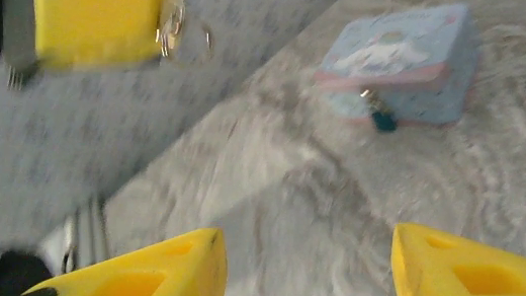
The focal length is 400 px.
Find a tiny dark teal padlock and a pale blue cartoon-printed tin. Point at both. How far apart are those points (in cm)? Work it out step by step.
Tiny dark teal padlock: at (382, 117), depth ≈ 46.6 cm
Pale blue cartoon-printed tin: at (417, 56), depth ≈ 43.1 cm
Gap in the image plane ≈ 7.5 cm
Depth gap = 46.6 − 43.1 = 3.5 cm
Straight-line distance = √(gap in the image plane² + depth gap²) = √(7.5² + 3.5²) = 8.3 cm
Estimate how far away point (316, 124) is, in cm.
56.5
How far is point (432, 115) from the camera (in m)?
0.435
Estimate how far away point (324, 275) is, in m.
0.383
